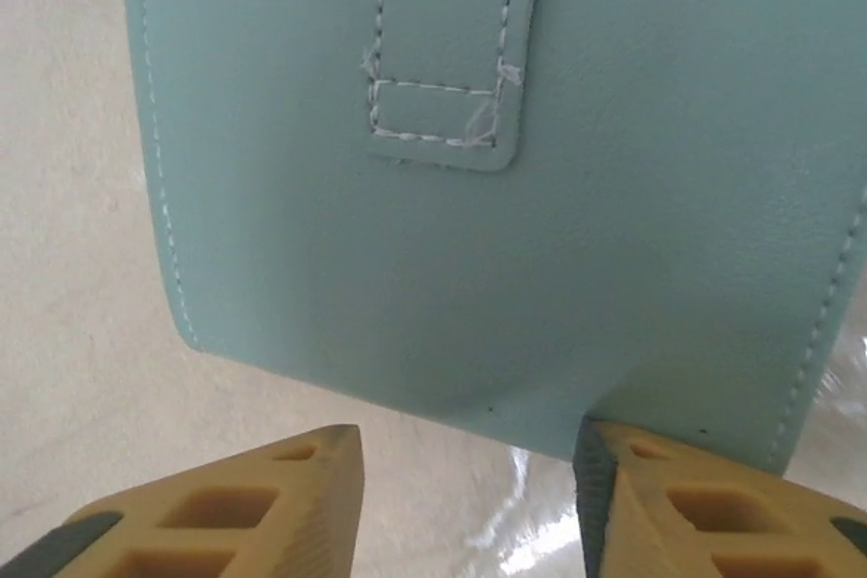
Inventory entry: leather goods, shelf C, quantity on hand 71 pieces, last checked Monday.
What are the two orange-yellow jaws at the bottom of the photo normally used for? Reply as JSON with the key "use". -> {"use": "gripping and picking up objects"}
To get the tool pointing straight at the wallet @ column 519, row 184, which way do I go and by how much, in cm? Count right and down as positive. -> (+0.5, -4.5)
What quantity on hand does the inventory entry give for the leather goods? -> The entry gives a quantity on hand of 71 pieces.
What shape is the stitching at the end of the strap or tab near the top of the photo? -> The stitching forms a small rectangle at the end of the tab.
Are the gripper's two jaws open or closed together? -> Open, with a gap between them
